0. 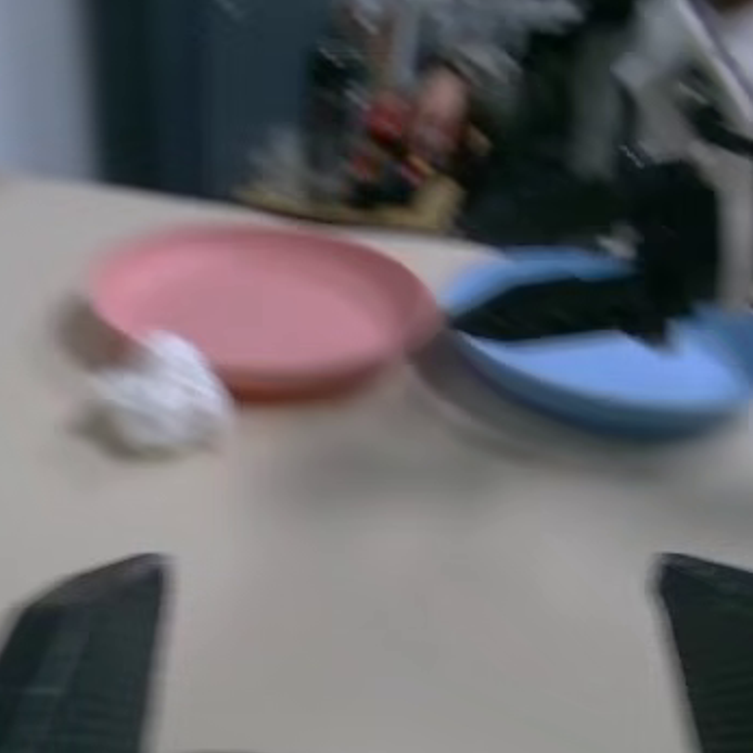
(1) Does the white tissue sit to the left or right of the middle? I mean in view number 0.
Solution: Left
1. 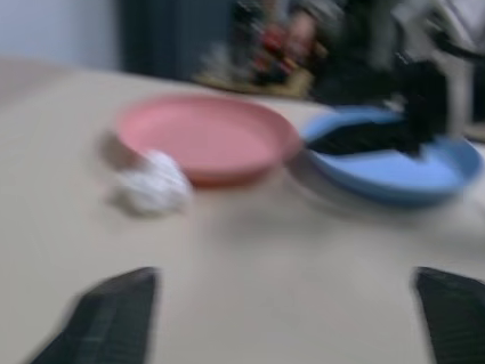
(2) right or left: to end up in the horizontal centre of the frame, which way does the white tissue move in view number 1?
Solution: Right
